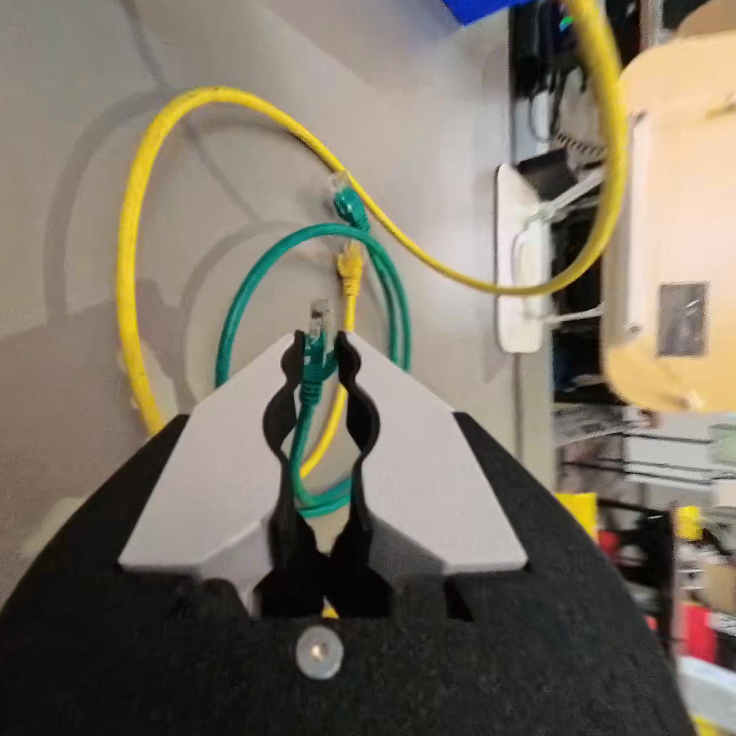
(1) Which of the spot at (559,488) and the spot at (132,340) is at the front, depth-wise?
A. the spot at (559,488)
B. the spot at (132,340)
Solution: B
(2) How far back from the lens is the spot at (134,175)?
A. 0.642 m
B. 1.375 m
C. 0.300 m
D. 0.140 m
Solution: D
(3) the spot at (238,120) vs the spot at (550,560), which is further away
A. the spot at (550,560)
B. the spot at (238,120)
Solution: B
